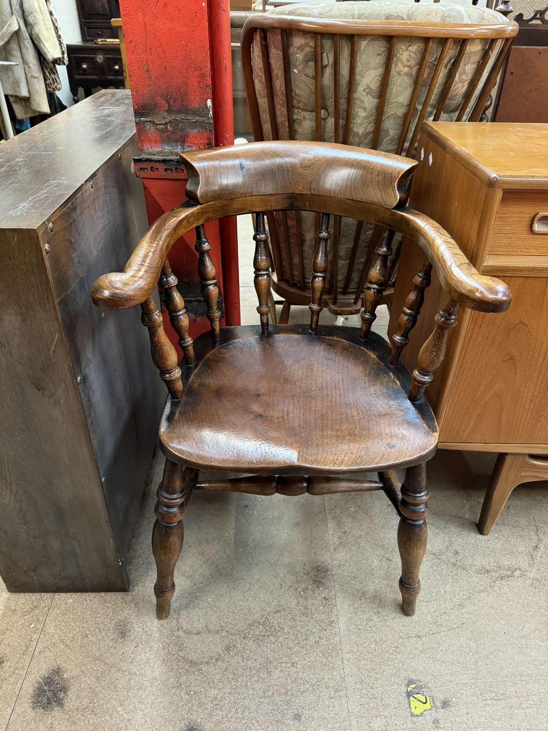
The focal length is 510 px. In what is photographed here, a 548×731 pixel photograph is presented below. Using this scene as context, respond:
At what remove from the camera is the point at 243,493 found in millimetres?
1415

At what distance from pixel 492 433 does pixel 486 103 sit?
0.96 m

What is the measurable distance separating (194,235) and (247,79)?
563mm

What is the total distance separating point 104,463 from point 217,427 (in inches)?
11.4

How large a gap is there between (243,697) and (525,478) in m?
0.81

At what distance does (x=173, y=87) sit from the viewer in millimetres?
1086

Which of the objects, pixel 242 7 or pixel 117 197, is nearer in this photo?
pixel 117 197

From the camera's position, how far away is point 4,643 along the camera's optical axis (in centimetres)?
108

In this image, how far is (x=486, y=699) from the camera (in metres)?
1.01

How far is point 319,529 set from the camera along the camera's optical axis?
1349 millimetres

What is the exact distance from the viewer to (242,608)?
3.79 ft

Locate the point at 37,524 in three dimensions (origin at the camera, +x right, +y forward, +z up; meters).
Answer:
(-0.49, 1.06, -0.33)

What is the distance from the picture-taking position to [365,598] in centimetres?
118

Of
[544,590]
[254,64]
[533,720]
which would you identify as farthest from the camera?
[254,64]

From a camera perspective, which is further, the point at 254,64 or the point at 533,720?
the point at 254,64

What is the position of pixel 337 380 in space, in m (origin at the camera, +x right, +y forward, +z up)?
(0.13, 1.06, -0.03)

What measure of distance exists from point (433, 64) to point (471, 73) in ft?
0.37

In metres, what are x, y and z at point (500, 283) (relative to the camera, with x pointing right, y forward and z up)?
(0.34, 0.77, 0.12)

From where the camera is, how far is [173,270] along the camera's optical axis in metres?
1.30

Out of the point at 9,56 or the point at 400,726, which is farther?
the point at 9,56

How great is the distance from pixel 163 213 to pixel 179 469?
558 mm

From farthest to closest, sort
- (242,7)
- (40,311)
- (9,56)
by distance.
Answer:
1. (242,7)
2. (9,56)
3. (40,311)

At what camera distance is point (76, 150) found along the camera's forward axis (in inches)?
43.9
